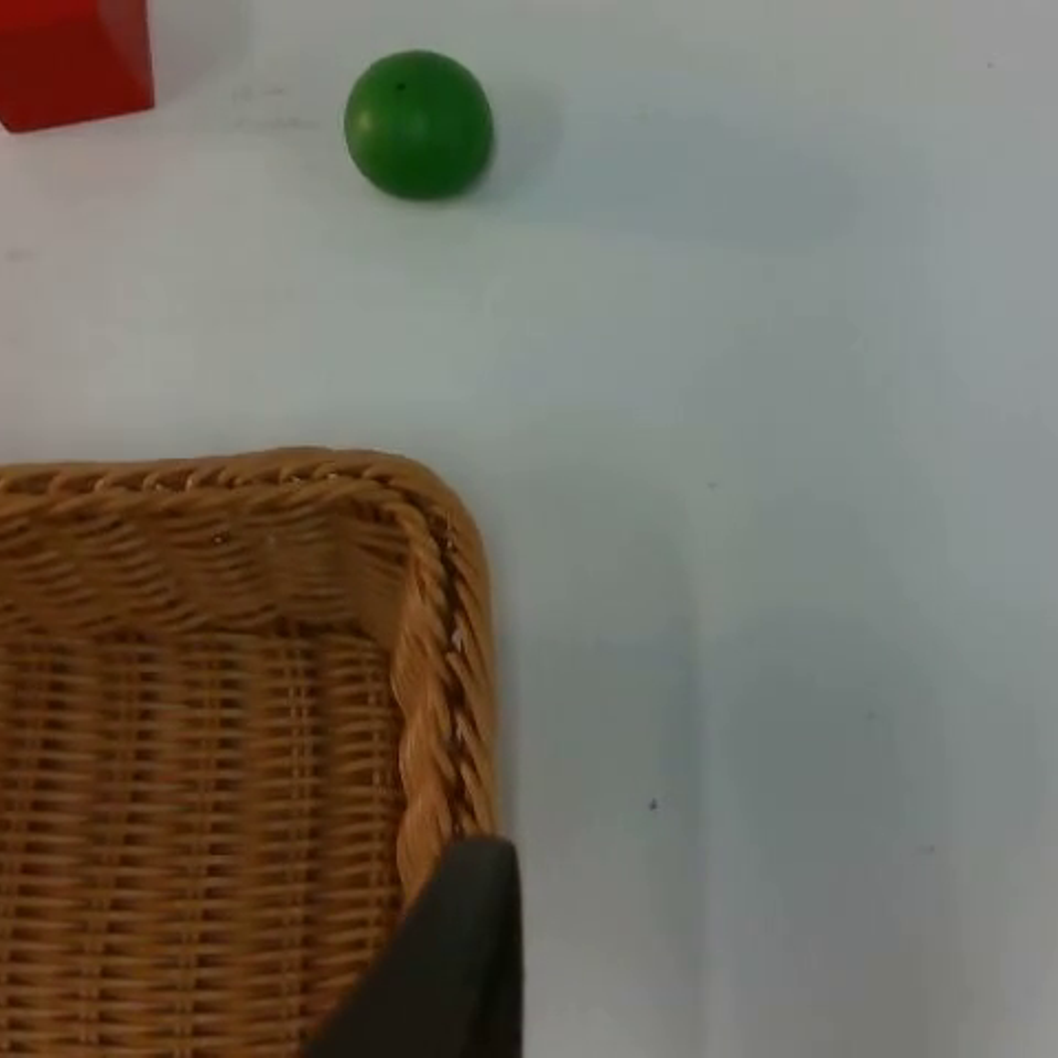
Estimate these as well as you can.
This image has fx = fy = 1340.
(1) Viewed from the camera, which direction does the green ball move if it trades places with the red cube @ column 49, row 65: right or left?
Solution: Left
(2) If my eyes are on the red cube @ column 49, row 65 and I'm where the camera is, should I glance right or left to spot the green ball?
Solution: Right
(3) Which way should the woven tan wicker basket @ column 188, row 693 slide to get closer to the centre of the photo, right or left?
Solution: Right
